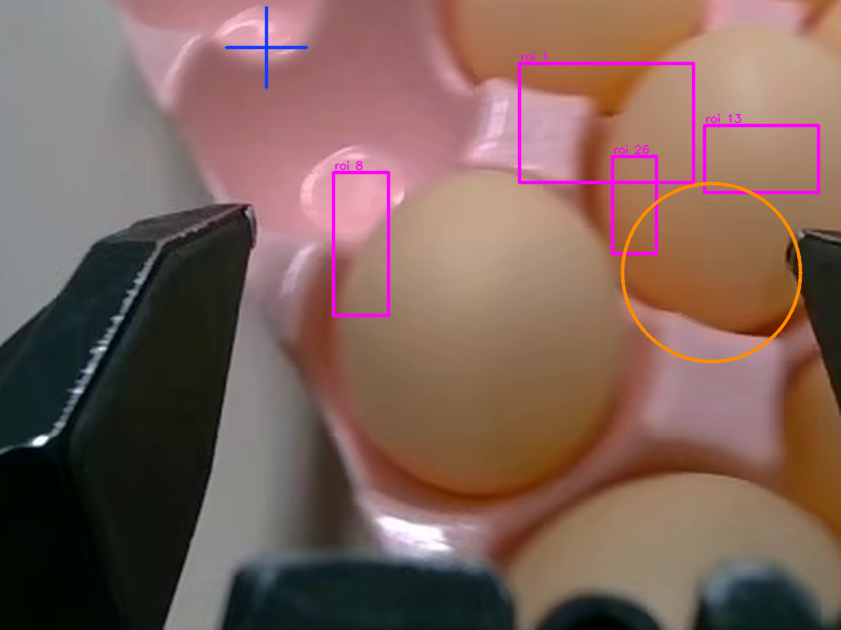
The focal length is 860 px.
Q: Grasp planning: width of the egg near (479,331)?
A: 1.6 inches
